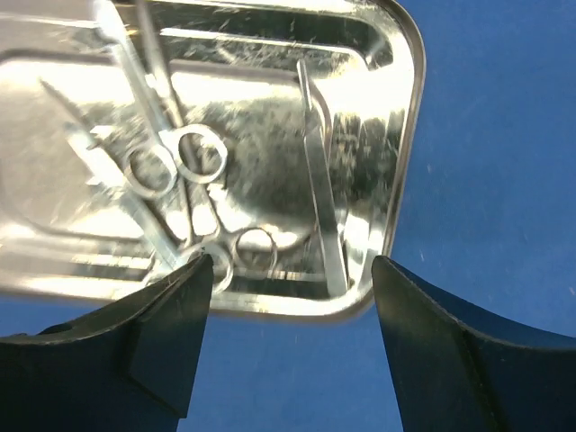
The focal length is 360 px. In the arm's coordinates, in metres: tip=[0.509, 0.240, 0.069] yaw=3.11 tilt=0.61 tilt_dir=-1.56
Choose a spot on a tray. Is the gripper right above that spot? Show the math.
Tray: pixel (70, 245)
Where the gripper would land: (294, 233)
Gap right in the picture ≈ -0.126 m
Gap up in the picture ≈ -0.009 m
Picture right, in the arm's axes = (cos(yaw), sin(yaw)) = (cos(3.11), sin(3.11)) = (-1.000, 0.032)
Picture up, in the arm's axes = (-sin(yaw), cos(yaw)) = (-0.032, -1.000)
Move = gap right * picture right + gap up * picture up = -0.126 * (-1.000, 0.032) + (-0.009) * (-0.032, -1.000) = (0.126, 0.005) m
Target = tip + move = (0.509, 0.240) + (0.126, 0.005) = (0.635, 0.245) m
Distance to move = sqrt(0.126^2 + 0.005^2) = 0.126 m
Lined up (within 0.02 m)? 0.126 >= 0.02, so no
